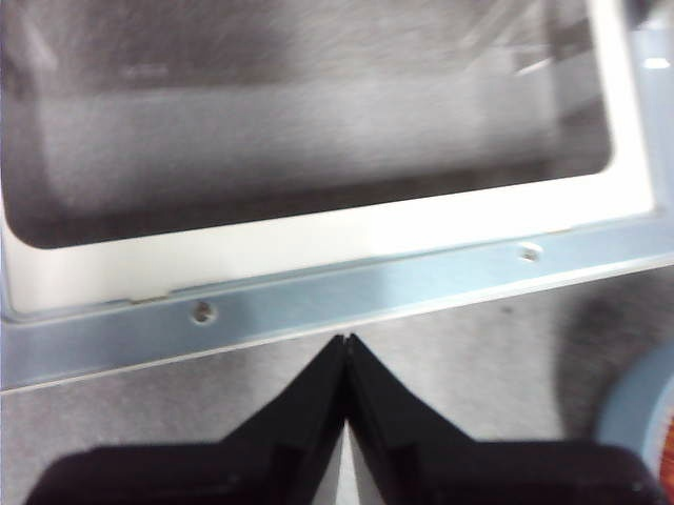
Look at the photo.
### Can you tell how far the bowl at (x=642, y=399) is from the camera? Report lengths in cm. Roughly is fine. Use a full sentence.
The camera sees the bowl at (x=642, y=399) at a depth of 20 cm.

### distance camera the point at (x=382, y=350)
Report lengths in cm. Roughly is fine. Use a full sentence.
Seen from the camera, the point at (x=382, y=350) lies at a depth of 21 cm.

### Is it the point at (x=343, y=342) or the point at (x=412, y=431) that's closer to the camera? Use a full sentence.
For the point at (x=343, y=342) versus the point at (x=412, y=431), closer to the camera is the point at (x=412, y=431).

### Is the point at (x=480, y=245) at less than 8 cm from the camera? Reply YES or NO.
NO

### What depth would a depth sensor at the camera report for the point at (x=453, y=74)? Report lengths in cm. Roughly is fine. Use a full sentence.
The range from the camera to the point at (x=453, y=74) is 23 cm.

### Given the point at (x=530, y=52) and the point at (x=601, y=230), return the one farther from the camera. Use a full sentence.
Between the point at (x=530, y=52) and the point at (x=601, y=230), the object deeper in the scene is the point at (x=530, y=52).

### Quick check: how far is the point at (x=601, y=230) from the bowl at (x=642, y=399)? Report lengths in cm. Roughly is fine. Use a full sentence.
Between the point at (x=601, y=230) and the bowl at (x=642, y=399), the distance is 7 cm.

